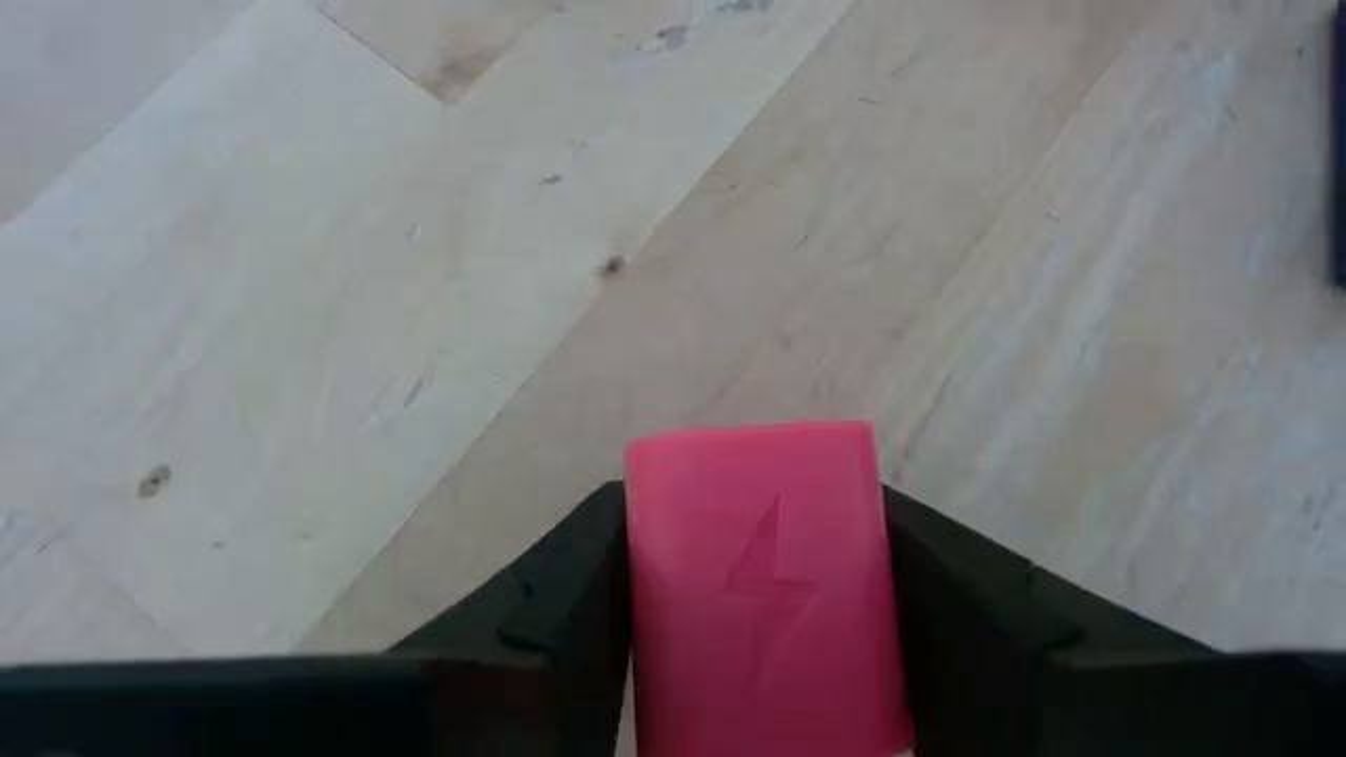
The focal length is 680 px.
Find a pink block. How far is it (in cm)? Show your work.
Location: (768, 665)
Edges: (633, 599), (891, 587)
Size in pixels = sqrt((891 - 633)^2 + (599 - 587)^2) = 258 px
Physical size ≈ 3.0 cm
Distance from the camera = focal length * physical size / size in pixels = 680 * 3.0 / 258 = 7.9 cm
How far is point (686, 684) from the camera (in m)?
0.077
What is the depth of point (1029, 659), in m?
0.061
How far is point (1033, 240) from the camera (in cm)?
12.0
